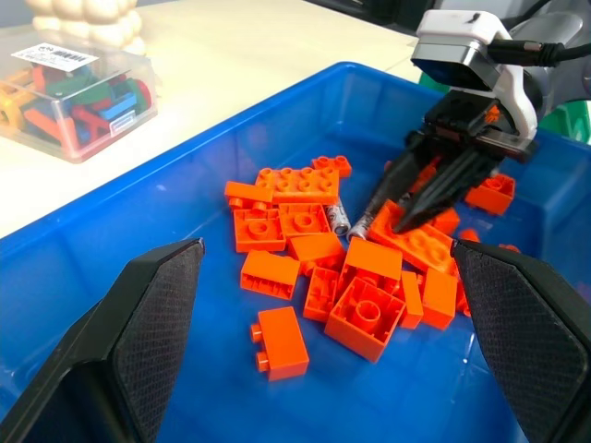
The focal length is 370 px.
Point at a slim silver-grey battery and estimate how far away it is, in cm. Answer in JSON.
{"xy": [337, 217], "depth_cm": 24.6}
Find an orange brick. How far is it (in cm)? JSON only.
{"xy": [283, 359], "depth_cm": 16.9}
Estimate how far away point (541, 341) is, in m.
0.065
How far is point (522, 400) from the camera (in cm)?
7.1
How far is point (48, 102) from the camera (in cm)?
25.8
